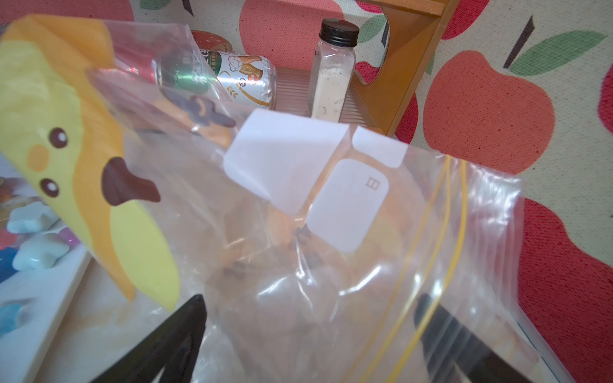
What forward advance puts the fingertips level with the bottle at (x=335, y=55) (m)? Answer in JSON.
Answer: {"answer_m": 0.209}
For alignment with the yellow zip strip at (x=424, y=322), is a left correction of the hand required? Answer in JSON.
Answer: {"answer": false}
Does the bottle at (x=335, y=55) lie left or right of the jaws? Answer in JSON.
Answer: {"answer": "right"}
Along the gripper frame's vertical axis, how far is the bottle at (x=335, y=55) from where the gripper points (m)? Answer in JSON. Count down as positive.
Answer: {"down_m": -0.102}
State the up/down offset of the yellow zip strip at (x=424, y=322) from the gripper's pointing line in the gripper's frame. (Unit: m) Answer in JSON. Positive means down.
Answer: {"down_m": 0.003}
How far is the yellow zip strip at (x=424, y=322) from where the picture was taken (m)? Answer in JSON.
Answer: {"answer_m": 0.092}
